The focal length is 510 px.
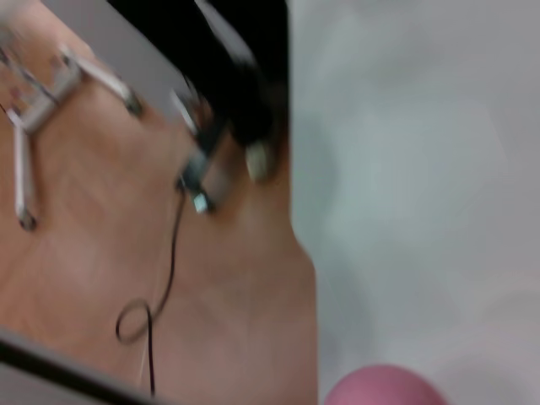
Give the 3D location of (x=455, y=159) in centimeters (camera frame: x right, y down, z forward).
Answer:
(15.2, -3.8, 43.5)

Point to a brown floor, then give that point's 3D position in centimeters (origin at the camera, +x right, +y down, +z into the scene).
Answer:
[101, 254], at (-73.4, 21.4, 216.8)

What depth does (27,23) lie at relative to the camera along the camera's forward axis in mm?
3132

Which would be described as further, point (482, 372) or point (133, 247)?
point (133, 247)

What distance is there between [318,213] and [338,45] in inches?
9.16

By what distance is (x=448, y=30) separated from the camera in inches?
20.68

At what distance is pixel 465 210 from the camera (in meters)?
0.40

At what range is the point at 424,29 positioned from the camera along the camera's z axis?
0.54 metres

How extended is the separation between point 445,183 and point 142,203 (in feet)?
6.27

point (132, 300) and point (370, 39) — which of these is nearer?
point (370, 39)

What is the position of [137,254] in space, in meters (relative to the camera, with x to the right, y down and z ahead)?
(-0.558, 0.204, 2.064)

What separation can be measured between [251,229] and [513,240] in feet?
5.25

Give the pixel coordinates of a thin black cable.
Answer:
(170,280)

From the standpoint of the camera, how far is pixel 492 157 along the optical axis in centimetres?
41.9

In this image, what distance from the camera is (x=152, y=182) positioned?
223.5 cm

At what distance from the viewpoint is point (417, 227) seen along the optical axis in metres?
0.42

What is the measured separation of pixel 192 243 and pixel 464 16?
1.69 meters

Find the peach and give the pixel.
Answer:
[384, 387]

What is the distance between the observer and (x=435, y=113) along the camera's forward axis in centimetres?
47.8

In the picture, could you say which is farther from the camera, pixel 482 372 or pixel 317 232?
pixel 317 232
